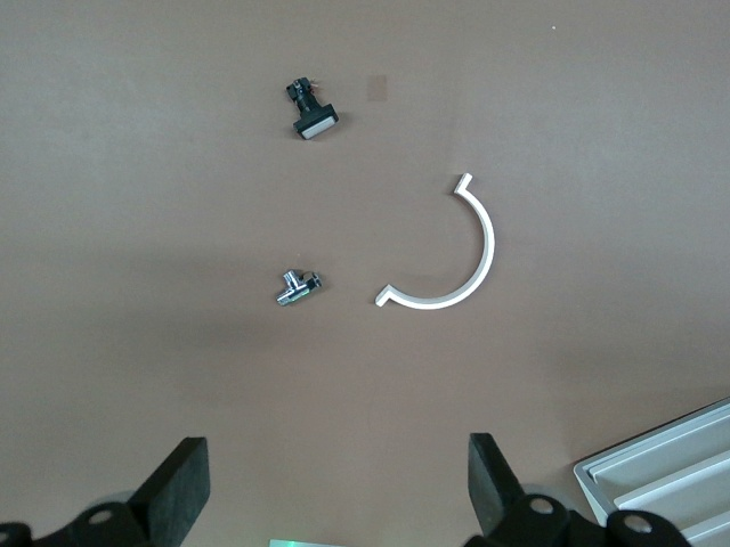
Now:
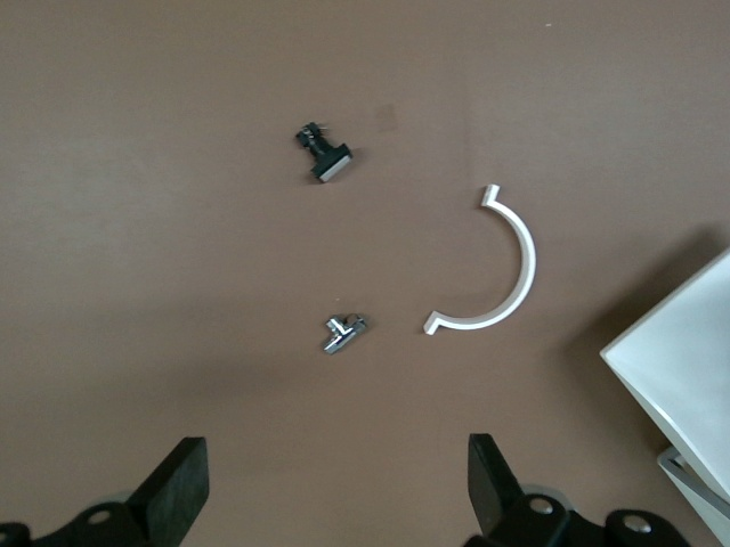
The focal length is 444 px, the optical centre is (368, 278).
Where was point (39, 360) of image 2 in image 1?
[4, 257]
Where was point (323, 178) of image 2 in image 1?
[305, 134]
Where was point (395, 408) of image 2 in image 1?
[334, 369]
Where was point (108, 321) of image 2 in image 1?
[77, 233]
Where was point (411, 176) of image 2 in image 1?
[391, 149]
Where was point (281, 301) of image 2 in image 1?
[244, 245]
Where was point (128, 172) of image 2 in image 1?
[119, 91]
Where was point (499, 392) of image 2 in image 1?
[435, 374]
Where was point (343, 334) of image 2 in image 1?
[297, 289]
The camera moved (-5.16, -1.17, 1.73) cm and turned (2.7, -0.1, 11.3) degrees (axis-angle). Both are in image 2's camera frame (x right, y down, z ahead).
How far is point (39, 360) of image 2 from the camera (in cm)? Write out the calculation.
Same point in image 1: (4, 257)
Lens distortion: small
Corrected for the turn = (4, 257) rotated by (-2.7, 0.1, -11.3) degrees = (9, 350)
Shift in x = 9 - 39 = -30 px
Pixels from centre = 9 - 368 = -359 px
Depth = (focal length * move right - pixels from centre * move ahead) / shift = (444 * (-5.16) - (-359) * 1.73) / (-30) = (-2291.04 - (-621.07)) / (-30) = -1669.97 / (-30) = 55.7 cm
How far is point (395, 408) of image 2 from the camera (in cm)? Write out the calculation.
Same point in image 1: (334, 369)
Lens distortion: small
Corrected for the turn = (334, 369) rotated by (-2.7, 0.1, -11.3) degrees = (355, 396)
Shift in x = 355 - 395 = -40 px
Pixels from centre = 355 - 368 = -13 px
Depth = (focal length * move right - pixels from centre * move ahead) / shift = (444 * (-5.16) - (-13) * 1.73) / (-40) = (-2291.04 - (-22.49)) / (-40) = -2268.55 / (-40) = 56.7 cm
